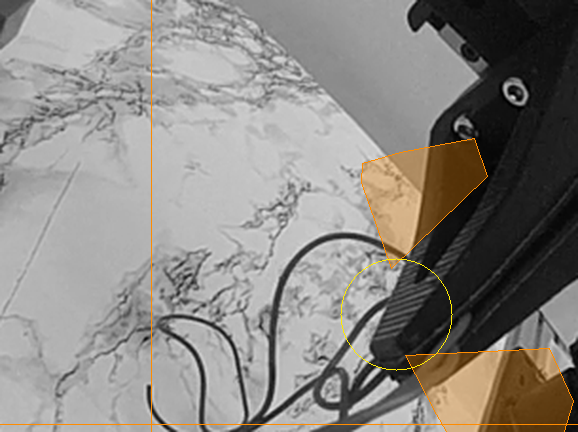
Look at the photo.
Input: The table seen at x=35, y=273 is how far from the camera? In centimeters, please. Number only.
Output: 26.9
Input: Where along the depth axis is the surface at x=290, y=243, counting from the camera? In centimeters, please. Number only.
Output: 41.0
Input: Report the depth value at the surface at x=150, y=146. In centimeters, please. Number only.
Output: 38.2
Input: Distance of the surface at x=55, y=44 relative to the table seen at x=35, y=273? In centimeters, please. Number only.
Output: 18.7
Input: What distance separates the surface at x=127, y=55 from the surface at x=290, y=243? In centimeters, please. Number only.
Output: 17.4
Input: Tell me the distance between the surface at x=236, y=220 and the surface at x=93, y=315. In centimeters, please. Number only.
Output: 13.2
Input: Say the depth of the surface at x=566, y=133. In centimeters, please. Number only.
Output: 11.0
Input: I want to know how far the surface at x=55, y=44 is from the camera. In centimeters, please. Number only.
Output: 38.9
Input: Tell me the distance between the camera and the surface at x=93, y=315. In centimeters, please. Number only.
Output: 27.5
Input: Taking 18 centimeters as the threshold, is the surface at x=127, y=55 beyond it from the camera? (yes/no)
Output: Yes
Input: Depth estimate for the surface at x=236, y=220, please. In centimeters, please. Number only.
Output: 38.8
